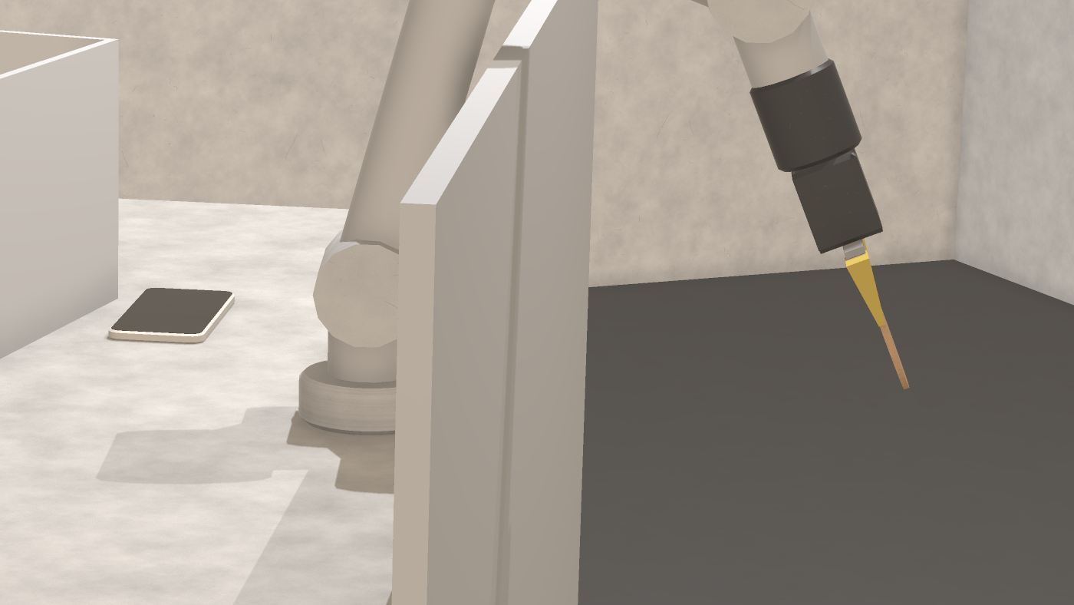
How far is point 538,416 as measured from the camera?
2690 mm

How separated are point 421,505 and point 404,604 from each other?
0.059 meters

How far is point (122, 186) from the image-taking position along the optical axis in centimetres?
612.9

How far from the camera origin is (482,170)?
2129 millimetres

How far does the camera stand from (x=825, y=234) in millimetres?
2427

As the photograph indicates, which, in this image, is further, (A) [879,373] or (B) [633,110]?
(B) [633,110]

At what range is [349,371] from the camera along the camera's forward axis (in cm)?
245.7

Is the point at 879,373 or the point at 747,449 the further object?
the point at 879,373

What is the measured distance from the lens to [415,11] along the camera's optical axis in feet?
7.894

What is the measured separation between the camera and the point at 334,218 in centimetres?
320.0

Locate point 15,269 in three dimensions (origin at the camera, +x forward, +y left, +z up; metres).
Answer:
(2.647, 0.408, 0.026)

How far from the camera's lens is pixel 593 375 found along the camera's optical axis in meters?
5.904

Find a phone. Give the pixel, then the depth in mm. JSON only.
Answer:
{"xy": [172, 315], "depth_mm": 2757}

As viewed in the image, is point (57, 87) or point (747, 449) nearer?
point (57, 87)

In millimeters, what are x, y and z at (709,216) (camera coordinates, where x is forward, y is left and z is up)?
(6671, -341, 170)

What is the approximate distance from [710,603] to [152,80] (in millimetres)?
1900

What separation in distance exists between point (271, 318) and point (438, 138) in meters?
0.422

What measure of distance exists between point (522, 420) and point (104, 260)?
46.1cm
